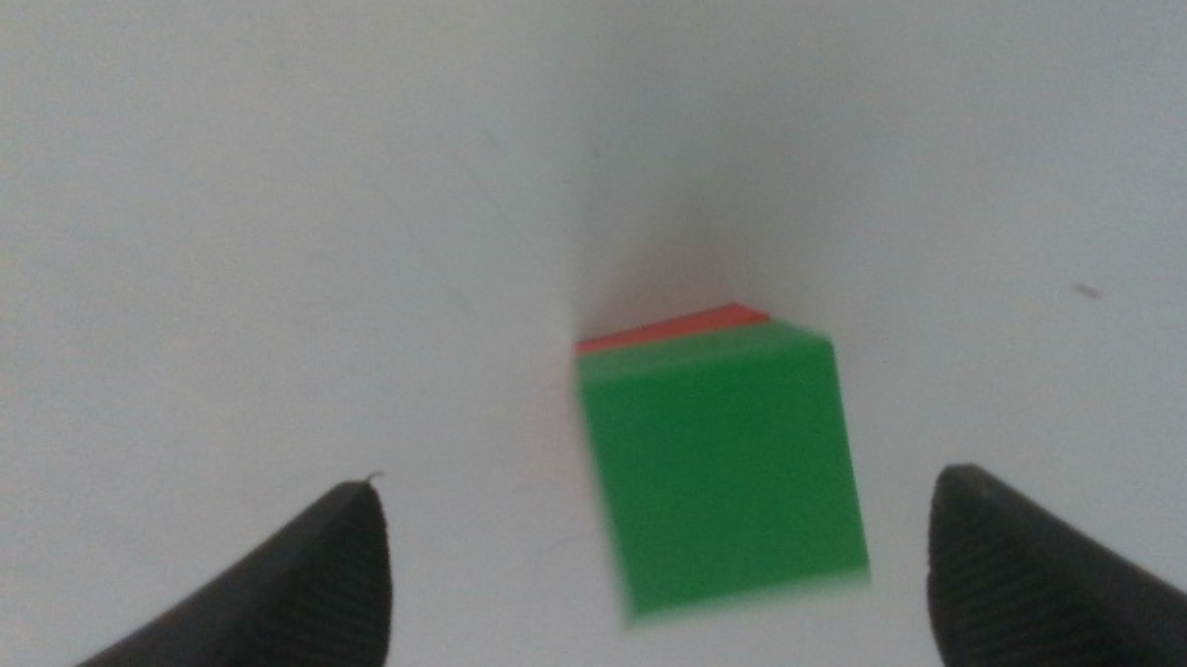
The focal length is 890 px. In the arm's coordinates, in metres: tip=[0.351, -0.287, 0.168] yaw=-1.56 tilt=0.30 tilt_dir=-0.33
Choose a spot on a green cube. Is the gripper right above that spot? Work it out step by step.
Green cube: pixel (713, 405)
Spot straight below the gripper: (596, 385)
Offset right in the picture ≈ 0.018 m
Offset up in the picture ≈ 0.009 m, ignoring height (the point only appears below the landing spot because of the viewpoint)
Picture right, in the arm's axes = (cos(yaw), sin(yaw)) = (cos(-1.56), sin(-1.56)) = (0.011, -1.000)
Picture up, in the arm's axes = (-sin(yaw), cos(yaw)) = (1.000, 0.011)
Move = offset right × picture right + offset up × picture up = 0.018 × (0.011, -1.000) + 0.009 × (1.000, 0.011) = (0.009, -0.018) m
New position = tip + move = (0.351, -0.287) + (0.009, -0.018) = (0.360, -0.305) m
Length of the move = √(0.009² + (-0.018)²) = 0.02012 m
Lined up (within 0.02 m)? 0.02012 ≥ 0.02, so no
